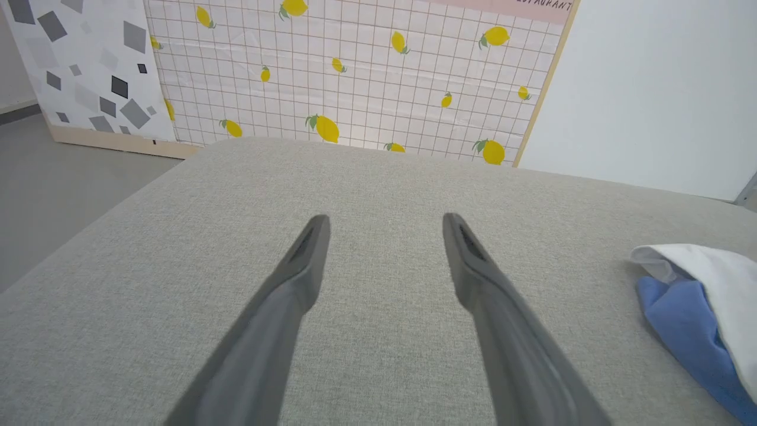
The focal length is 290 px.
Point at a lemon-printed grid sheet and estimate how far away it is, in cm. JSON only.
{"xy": [400, 76], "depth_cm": 91.8}
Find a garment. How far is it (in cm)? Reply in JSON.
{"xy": [679, 314], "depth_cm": 21.7}
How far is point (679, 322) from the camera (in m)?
0.22
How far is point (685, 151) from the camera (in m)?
1.12
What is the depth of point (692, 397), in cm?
20.3
